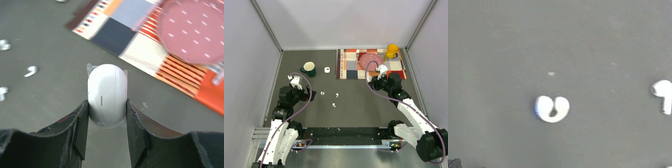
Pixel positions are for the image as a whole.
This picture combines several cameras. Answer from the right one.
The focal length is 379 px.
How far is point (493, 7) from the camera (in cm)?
34.5
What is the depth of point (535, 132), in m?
0.325
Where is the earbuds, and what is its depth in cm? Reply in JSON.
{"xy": [552, 108], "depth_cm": 33.3}
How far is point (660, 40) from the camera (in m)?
0.383
